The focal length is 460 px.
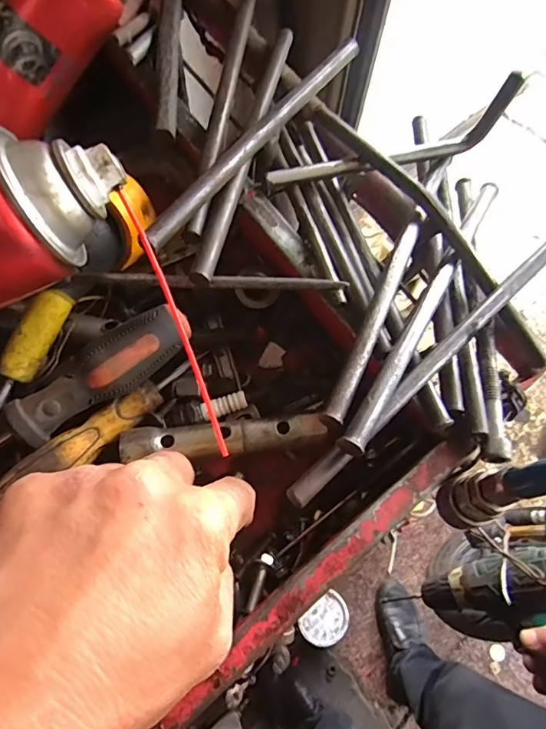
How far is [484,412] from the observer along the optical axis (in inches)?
8.38

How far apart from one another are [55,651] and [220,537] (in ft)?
0.193

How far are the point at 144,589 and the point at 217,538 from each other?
2.9cm

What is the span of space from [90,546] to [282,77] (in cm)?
27.7

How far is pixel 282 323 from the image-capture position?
0.908 ft

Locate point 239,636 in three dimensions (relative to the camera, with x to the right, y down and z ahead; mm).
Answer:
(-14, 111, 186)

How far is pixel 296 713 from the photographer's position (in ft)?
3.401

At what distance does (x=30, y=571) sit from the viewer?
0.147 m

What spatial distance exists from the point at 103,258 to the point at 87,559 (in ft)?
0.499

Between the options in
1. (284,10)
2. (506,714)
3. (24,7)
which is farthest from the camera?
(506,714)

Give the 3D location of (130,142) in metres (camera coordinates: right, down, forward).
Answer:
(-0.087, -0.136, 0.280)

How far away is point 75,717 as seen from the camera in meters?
0.126

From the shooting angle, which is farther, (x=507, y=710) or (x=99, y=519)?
(x=507, y=710)

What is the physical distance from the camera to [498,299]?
0.216 meters

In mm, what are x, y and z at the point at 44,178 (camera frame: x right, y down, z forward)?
(-83, -67, 166)

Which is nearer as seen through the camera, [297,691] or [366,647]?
[297,691]

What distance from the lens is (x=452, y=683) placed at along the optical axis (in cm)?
71.0

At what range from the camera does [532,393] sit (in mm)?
1508

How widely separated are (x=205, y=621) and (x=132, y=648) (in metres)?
0.026

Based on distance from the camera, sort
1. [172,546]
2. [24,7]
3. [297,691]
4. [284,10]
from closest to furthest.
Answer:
[172,546], [24,7], [284,10], [297,691]

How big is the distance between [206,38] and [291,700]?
1.232 meters

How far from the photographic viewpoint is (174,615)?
0.148m

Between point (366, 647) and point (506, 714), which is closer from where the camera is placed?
point (506, 714)
